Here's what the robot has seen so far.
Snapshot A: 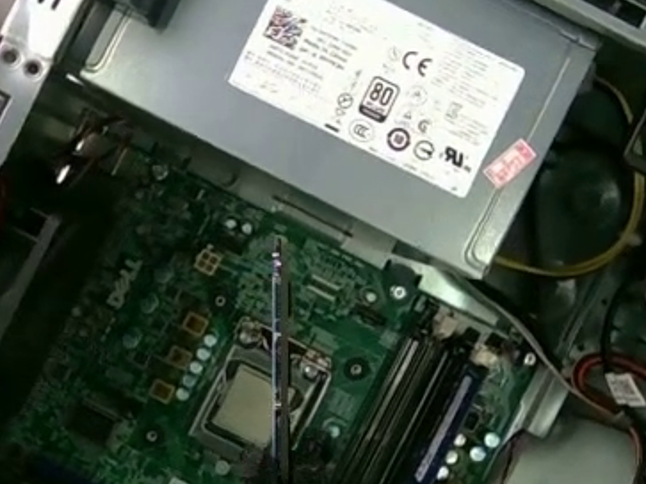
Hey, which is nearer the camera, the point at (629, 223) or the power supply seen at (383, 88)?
the power supply seen at (383, 88)

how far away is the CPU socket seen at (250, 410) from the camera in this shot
around 344 millimeters

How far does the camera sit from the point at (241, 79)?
around 204 millimeters

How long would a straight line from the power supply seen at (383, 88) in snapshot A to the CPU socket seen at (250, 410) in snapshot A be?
around 193 millimeters

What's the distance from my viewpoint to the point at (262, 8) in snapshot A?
around 203 millimeters

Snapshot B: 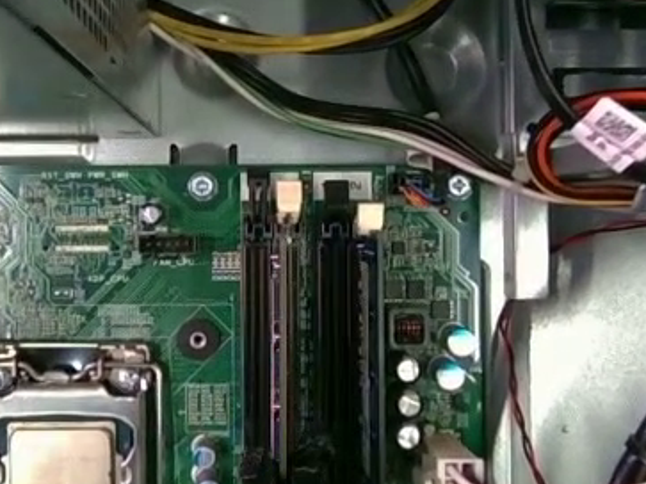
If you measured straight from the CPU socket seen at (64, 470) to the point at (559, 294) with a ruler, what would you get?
around 154 millimeters

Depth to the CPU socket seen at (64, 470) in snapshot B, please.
around 190 millimeters

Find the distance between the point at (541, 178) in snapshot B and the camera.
around 186 millimeters

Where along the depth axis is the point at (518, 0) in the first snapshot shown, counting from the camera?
around 211 millimeters

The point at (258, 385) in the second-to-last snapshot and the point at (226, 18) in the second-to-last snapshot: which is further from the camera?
the point at (258, 385) in the second-to-last snapshot

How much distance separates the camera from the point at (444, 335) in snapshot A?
around 343 millimeters

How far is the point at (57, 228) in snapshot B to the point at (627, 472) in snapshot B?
around 155 millimeters

